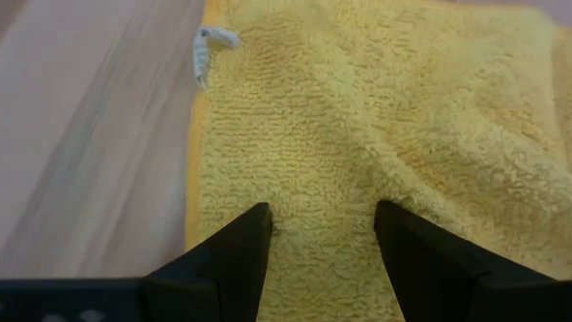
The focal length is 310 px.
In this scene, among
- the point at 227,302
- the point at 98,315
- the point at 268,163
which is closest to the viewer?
the point at 98,315

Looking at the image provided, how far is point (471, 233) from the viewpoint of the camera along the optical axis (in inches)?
3.90

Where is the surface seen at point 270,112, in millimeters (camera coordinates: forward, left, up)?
(112, 6, 17)

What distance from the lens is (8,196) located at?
110 mm

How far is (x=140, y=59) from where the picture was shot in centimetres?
12.3

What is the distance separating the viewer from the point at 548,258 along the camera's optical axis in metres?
0.099

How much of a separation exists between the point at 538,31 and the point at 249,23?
0.110 metres

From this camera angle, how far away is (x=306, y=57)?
114 mm

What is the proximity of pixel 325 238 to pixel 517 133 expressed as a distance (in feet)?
0.247

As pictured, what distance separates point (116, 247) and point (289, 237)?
0.059 m

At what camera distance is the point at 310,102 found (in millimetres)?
110

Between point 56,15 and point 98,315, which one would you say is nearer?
point 98,315

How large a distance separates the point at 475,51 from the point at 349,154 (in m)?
0.062

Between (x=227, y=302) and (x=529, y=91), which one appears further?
(x=529, y=91)

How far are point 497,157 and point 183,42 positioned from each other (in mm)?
121

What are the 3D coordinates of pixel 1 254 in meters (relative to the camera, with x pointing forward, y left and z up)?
(0.105, 0.095, -0.031)

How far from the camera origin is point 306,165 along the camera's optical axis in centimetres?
10.7

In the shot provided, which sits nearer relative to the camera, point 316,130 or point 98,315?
point 98,315

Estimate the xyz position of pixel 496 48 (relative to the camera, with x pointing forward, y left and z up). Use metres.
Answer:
(0.113, -0.077, 0.041)

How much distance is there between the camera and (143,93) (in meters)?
0.119

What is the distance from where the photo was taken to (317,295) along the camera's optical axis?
98 mm

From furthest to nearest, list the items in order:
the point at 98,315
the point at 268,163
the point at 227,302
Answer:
the point at 268,163
the point at 227,302
the point at 98,315

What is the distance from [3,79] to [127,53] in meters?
0.047
